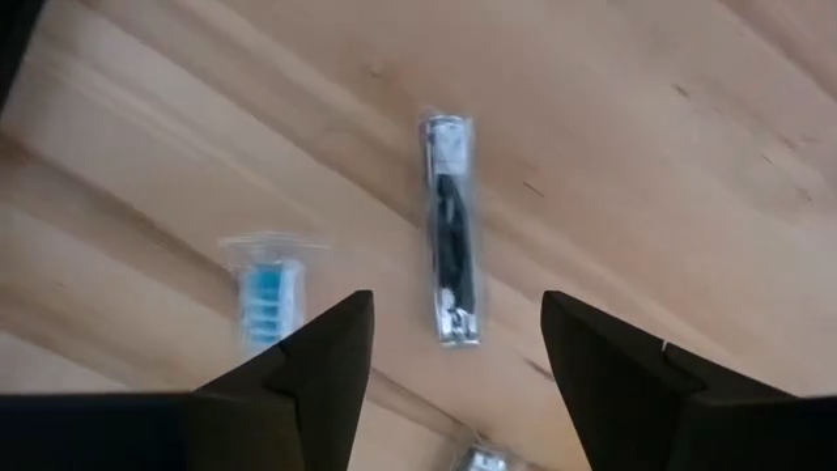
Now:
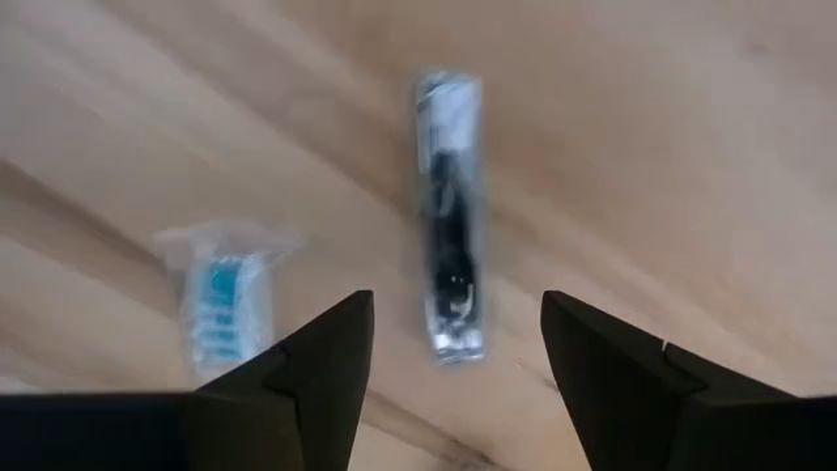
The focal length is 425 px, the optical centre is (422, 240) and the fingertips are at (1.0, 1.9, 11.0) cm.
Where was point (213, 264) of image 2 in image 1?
[262, 266]
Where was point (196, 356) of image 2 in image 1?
[246, 341]
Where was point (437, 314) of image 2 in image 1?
[440, 305]
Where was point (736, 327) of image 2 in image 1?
[694, 319]
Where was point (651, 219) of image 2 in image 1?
[617, 229]
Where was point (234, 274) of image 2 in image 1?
[279, 272]
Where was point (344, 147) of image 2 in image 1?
[368, 171]
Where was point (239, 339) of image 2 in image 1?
[282, 326]
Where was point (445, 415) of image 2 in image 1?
[446, 395]
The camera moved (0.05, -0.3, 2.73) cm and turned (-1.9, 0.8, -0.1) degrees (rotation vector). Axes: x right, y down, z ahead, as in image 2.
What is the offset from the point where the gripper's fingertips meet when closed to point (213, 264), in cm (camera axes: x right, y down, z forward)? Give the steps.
Match in image 1: (262, 266)
Lens distortion: small
Corrected for the turn = (262, 266) rotated by (1.9, -0.8, 0.1) degrees = (255, 252)
Parallax in x = 255 - 213 = 42 px
Pixels from centre = 255 - 422 = -167 px
Depth = (focal length * move right - pixels from centre * move ahead) / parallax = (425 * 0.05 - (-167) * 2.73) / 42 = (21.25 - (-455.91)) / 42 = 477.16 / 42 = 11.4 cm
Right of the camera = (x - centre x) * depth / focal length = (213 - 422) * 11.4 / 425 = -5.6 cm
Down from the camera = (y - centre y) * depth / focal length = (264 - 240) * 11.4 / 425 = 0.6 cm
From the fingertips = (right, down, depth) - fingertips = (-5.6, 0.6, 11.4) - (1.0, 1.9, 11.0) = (-6.6, -1.3, 0.4) cm
Between the fingers? no
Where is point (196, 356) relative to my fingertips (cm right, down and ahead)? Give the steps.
Match in image 1: (246, 341)
Lens distortion: small
Corrected for the turn = (246, 341) rotated by (1.9, -0.8, 0.1) degrees = (240, 326)
Parallax in x = 240 - 196 = 44 px
Pixels from centre = 240 - 422 = -182 px
Depth = (focal length * move right - pixels from centre * move ahead) / parallax = (425 * 0.05 - (-182) * 2.73) / 44 = (21.25 - (-496.86)) / 44 = 518.11 / 44 = 11.8 cm
Right of the camera = (x - centre x) * depth / focal length = (196 - 422) * 11.8 / 425 = -6.3 cm
Down from the camera = (y - centre y) * depth / focal length = (356 - 240) * 11.8 / 425 = 3.2 cm
From the fingertips = (right, down, depth) - fingertips = (-6.3, 3.2, 11.8) - (1.0, 1.9, 11.0) = (-7.3, 1.3, 0.8) cm
Between the fingers? no
